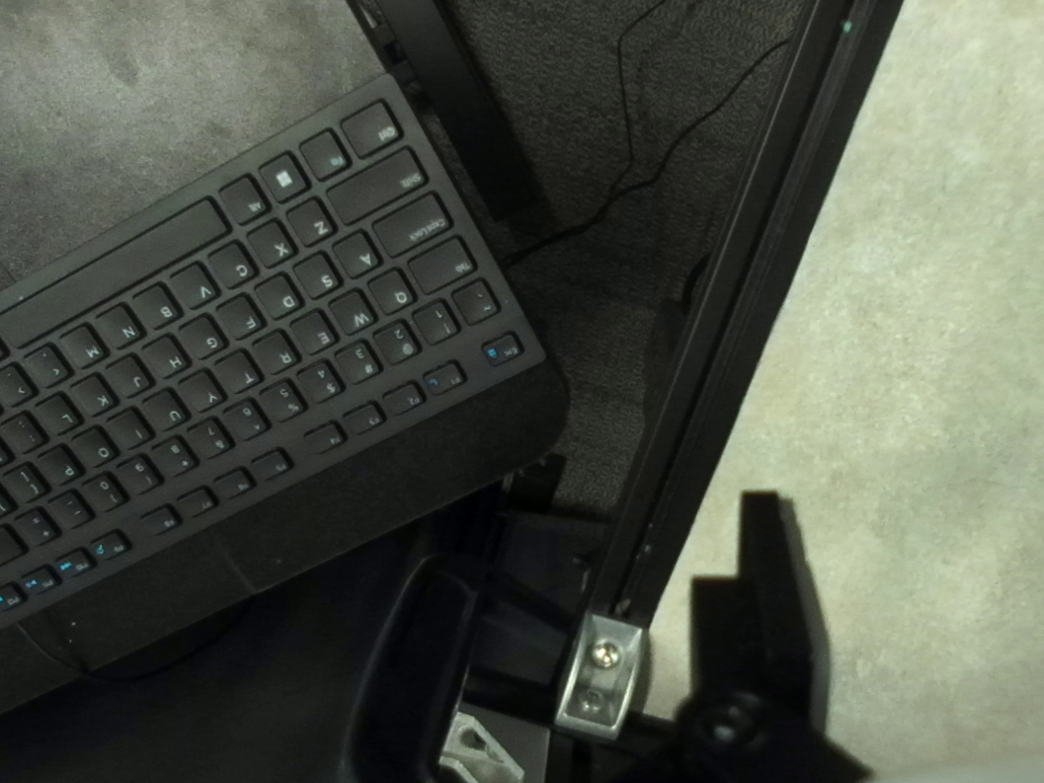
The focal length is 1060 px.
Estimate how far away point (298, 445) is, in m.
0.463
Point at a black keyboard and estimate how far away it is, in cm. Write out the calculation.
Pixel: (263, 327)
Edges: (5, 291), (147, 554)
Span in pixels = √((147 − 5)² + (554 − 291)²) = 299 px
Real span ≈ 12.6 cm
Distance from the camera = focal length × real span ÷ span in pixels = 1060 × 12.6 ÷ 299 = 44.7 cm
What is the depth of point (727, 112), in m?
1.099
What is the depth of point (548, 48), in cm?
107.6
